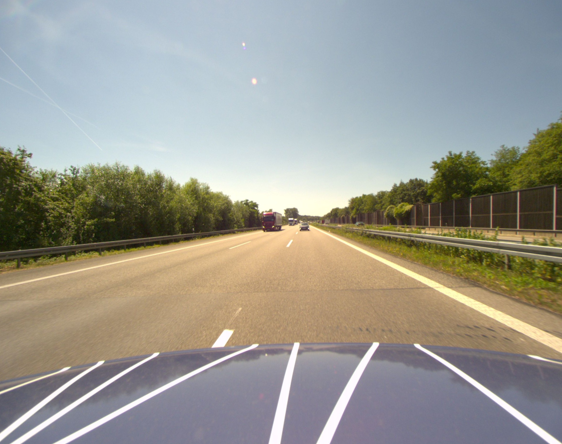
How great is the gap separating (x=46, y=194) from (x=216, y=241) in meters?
12.5

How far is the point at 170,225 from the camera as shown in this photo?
2723 centimetres

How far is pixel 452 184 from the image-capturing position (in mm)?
37410

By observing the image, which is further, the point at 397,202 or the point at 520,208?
the point at 397,202

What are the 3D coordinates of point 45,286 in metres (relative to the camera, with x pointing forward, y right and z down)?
(7.64, -7.14, 1.98)

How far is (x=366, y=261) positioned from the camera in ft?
30.2

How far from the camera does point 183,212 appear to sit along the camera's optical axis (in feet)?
98.7

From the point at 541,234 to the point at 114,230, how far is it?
41786 mm

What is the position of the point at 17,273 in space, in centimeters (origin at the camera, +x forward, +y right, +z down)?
(1027, -1068, 213)

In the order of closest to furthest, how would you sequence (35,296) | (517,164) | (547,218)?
(35,296), (547,218), (517,164)

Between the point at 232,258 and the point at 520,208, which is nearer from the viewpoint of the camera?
the point at 232,258

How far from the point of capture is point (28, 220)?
1535cm

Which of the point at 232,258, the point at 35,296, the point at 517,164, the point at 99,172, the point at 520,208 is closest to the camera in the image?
the point at 35,296

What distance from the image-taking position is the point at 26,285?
25.9ft

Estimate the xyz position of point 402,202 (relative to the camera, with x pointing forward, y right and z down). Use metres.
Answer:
(58.01, 31.39, -4.86)

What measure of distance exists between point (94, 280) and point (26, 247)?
11.2 m

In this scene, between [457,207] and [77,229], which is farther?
[457,207]

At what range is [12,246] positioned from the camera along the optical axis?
1405 centimetres

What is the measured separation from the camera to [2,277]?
9.68 meters

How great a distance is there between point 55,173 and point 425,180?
70948mm

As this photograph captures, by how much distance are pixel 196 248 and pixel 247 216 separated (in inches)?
1869

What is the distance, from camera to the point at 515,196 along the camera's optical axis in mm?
26630

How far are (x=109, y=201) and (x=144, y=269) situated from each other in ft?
45.6
